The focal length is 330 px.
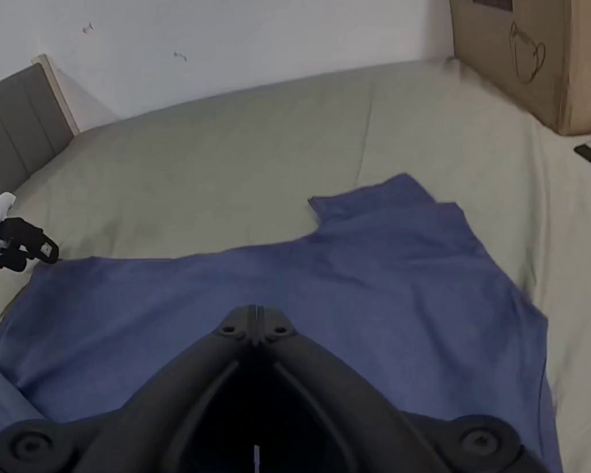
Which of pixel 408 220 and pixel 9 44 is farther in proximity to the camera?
pixel 9 44

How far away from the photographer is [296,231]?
1.390ft

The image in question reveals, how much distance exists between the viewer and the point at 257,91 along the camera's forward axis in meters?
0.941

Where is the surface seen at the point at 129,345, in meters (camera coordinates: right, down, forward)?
(-0.178, 0.129, 0.324)

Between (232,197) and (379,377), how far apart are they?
0.353 metres

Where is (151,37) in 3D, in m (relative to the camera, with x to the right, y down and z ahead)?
(-0.487, -0.673, 0.898)

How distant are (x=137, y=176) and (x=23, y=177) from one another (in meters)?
0.628

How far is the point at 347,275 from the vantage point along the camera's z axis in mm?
356

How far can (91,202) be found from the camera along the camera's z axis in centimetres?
59.7

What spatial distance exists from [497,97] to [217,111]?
2.425 ft

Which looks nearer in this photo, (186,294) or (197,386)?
(197,386)

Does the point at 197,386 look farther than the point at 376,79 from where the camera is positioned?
No

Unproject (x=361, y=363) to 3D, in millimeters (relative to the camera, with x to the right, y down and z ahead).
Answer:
(60, 113, 278)

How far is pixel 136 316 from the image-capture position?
0.356m

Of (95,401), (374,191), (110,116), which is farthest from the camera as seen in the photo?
(110,116)

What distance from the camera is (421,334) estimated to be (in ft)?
0.936

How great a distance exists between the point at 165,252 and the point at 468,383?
1.294 ft

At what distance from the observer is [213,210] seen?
495 mm

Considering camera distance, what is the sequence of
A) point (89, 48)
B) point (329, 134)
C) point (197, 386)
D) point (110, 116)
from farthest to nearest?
point (110, 116) → point (89, 48) → point (329, 134) → point (197, 386)

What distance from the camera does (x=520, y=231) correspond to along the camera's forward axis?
339 mm

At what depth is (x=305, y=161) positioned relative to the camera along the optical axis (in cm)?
55.2

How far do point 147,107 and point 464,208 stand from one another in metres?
1.140

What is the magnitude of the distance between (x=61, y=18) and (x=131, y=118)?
0.515 meters
